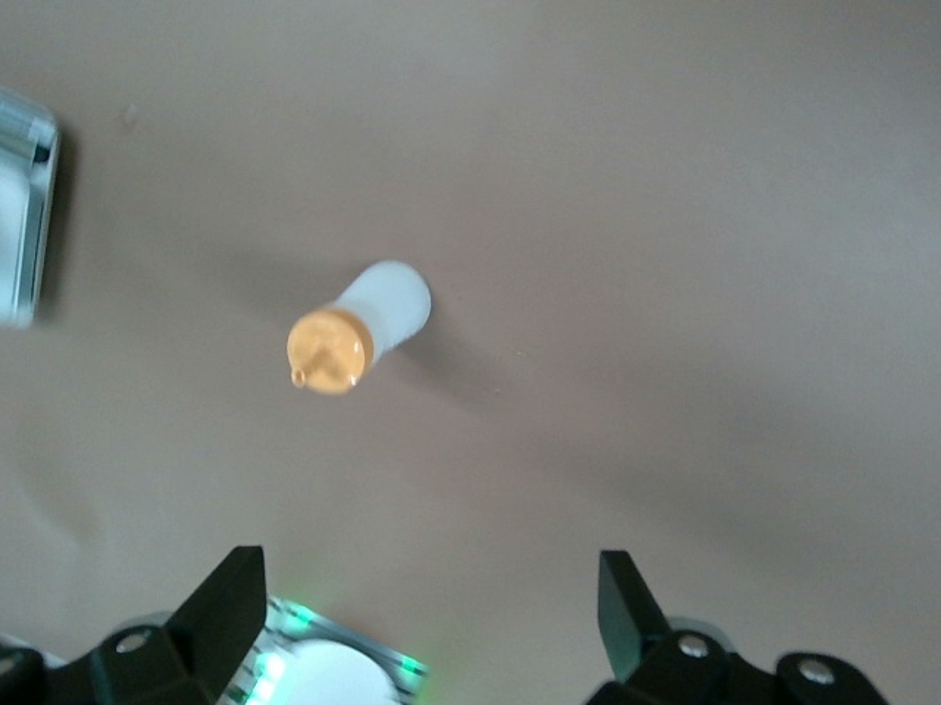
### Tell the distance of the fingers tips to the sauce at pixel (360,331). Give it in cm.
21.8

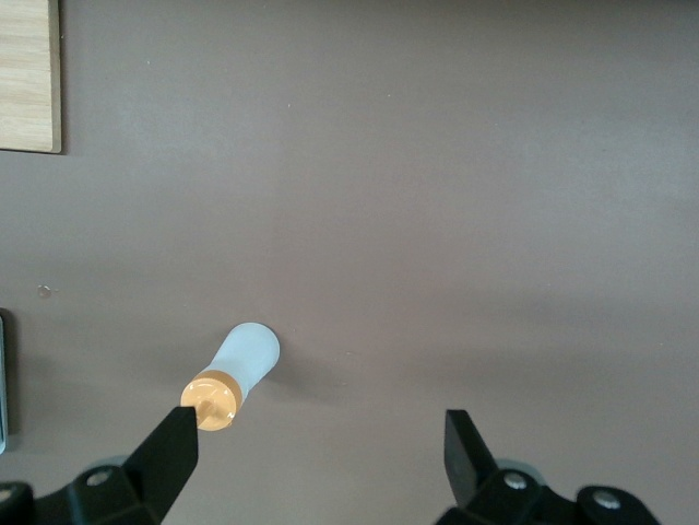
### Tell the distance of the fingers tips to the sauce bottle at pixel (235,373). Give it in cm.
27.1

